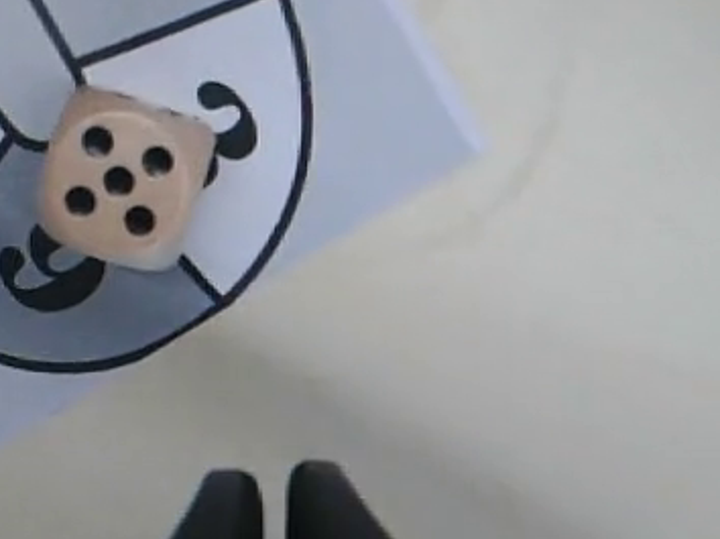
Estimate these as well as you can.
Operator: Does the die measure less than 2 inches from side to side? Write 1 for yes and 0 for no.
Robot: 1
